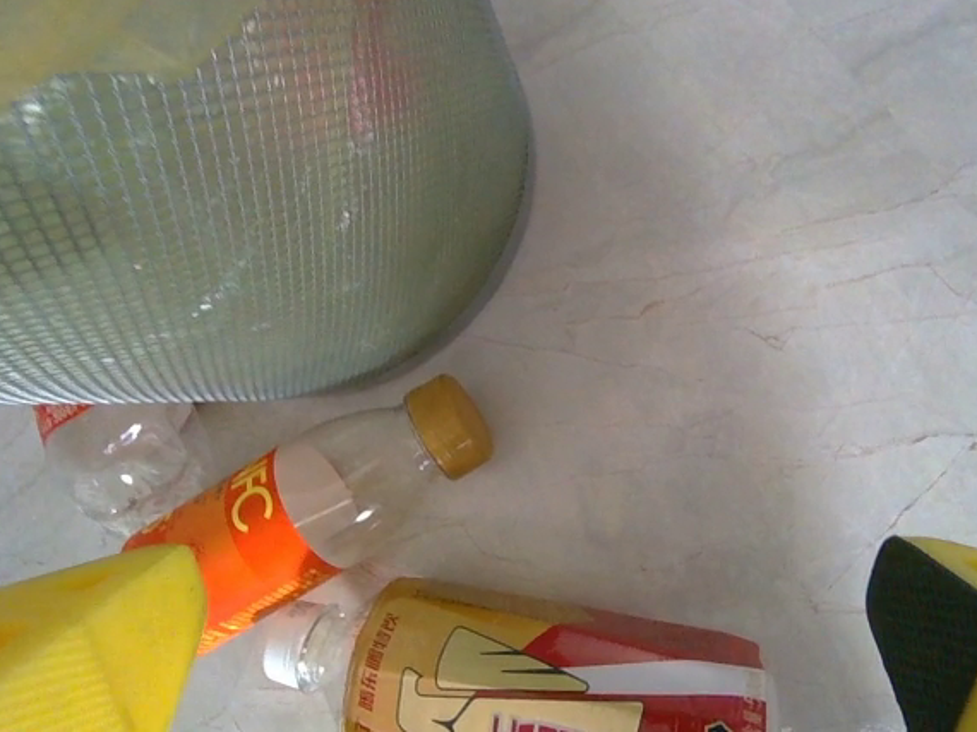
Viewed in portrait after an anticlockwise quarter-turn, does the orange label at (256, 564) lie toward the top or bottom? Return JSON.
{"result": "bottom"}
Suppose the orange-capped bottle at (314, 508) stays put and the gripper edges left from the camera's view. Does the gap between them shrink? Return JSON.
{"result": "yes"}
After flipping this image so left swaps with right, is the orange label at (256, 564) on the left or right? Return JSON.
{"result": "right"}
